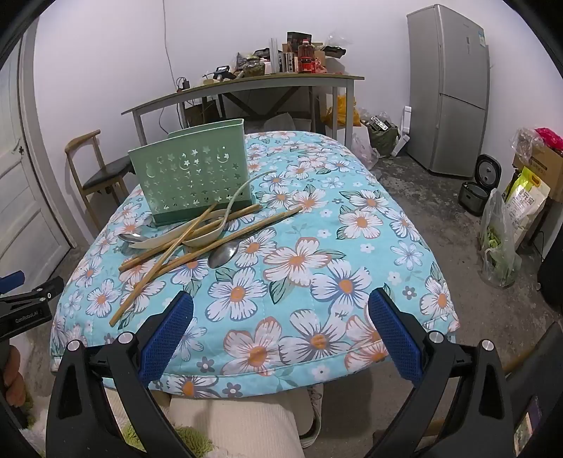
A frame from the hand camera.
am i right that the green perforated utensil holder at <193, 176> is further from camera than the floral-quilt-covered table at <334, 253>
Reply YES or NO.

YES

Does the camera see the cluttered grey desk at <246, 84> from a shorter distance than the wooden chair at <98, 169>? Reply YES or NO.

YES

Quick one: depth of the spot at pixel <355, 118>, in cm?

161.1 centimeters or so.

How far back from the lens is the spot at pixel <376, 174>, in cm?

It's about 154.7 centimeters away.

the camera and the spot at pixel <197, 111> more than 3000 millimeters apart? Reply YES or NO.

NO

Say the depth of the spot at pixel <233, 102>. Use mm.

Depth: 1610 millimeters.

